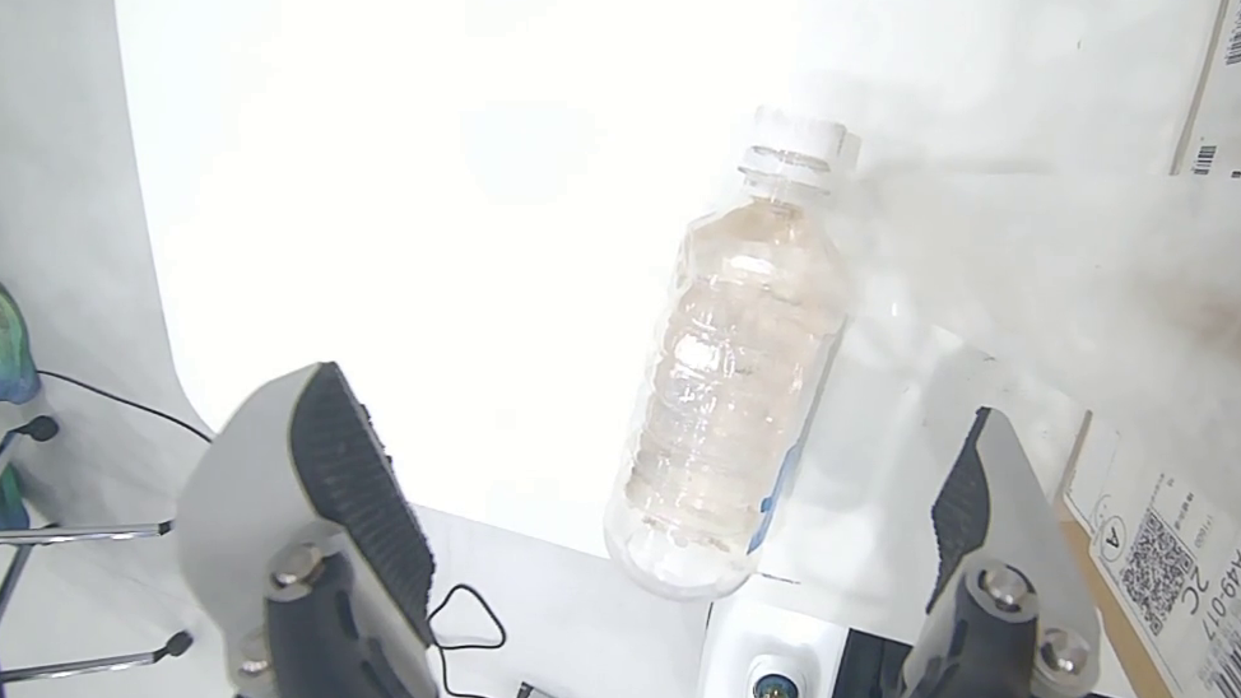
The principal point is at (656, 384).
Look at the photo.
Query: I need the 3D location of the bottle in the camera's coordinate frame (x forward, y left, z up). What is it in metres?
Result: 0.195, -0.030, 0.029
